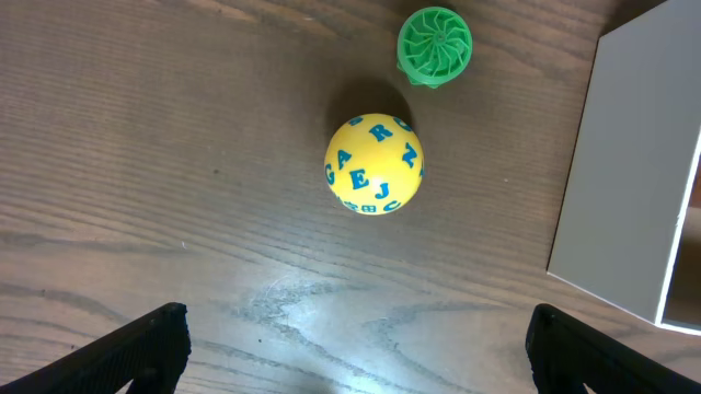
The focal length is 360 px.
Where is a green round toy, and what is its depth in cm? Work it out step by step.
Position in the image: (434, 43)
Opposite edges: (398, 47), (471, 47)
Span in the image = 471 - 398 = 73 px
True span ≈ 5.0 cm
Depth = focal length · true span / span in the image = 360 · 5.0 / 73 = 24.7 cm
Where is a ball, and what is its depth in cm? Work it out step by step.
Position in the image: (374, 163)
Opposite edges: (374, 114), (374, 213)
Span in the image = 213 - 114 = 99 px
True span ≈ 6.1 cm
Depth = focal length · true span / span in the image = 360 · 6.1 / 99 = 22.2 cm
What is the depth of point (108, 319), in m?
0.28
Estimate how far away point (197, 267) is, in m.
0.27
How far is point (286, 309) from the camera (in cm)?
27.7
